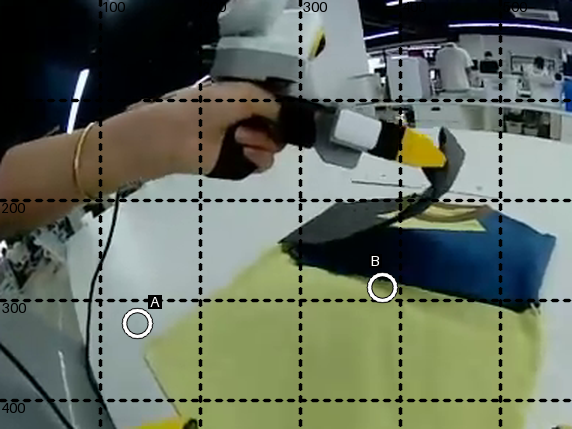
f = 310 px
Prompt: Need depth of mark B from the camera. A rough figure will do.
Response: Looks like 29 cm.

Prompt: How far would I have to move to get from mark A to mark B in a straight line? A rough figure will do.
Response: 33 cm or so.

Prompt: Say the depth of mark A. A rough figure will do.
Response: Somewhere near 38 cm.

